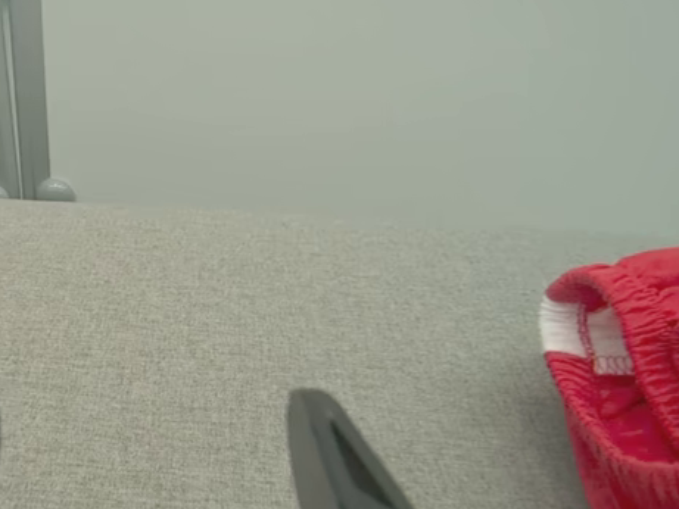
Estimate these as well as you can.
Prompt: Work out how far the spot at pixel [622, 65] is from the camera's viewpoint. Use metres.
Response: 0.739

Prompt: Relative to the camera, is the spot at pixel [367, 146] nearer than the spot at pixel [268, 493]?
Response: no

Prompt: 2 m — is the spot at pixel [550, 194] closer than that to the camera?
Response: yes

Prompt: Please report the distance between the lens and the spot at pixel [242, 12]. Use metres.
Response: 0.665

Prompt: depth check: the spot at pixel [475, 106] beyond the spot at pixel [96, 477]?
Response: yes

